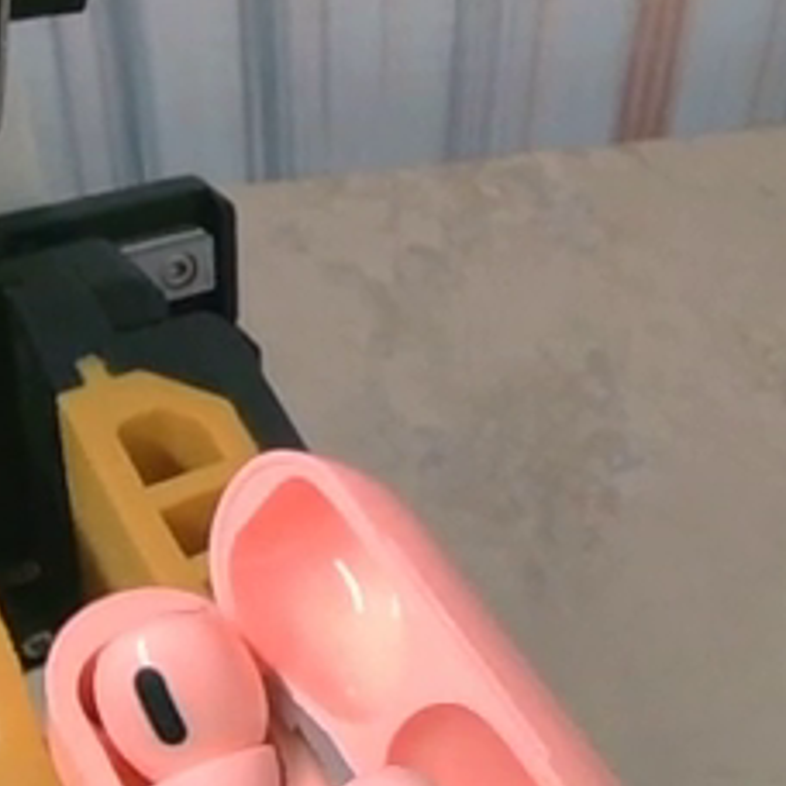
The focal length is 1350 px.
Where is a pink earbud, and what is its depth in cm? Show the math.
Location: (174, 687)
Edges: (129, 764), (262, 692)
Size in pixels = √((262 − 129)² + (764 − 692)²) = 151 px
Real size ≈ 1.4 cm
Depth = focal length × real size ÷ size in pixels = 1350 × 1.4 ÷ 151 = 12.5 cm
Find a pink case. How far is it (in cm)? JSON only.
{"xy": [380, 649], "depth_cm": 12.5}
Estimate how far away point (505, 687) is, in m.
0.116
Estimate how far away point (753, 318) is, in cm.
64.2
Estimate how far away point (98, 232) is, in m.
0.195
